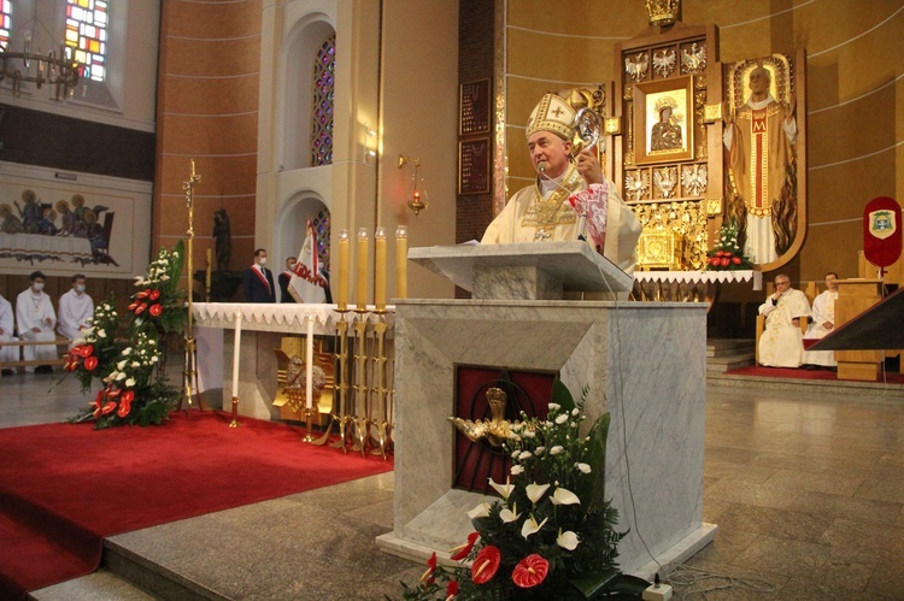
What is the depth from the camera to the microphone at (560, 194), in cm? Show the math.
Edges: (571, 161), (571, 238)
Real size across the view ≈ 33.5 cm
Size in pixels = 238 - 161 = 77 px
Focal length ≈ 730 px
Distance = focal length · real size / size in pixels = 730 · 33.5 / 77 = 317.6 cm
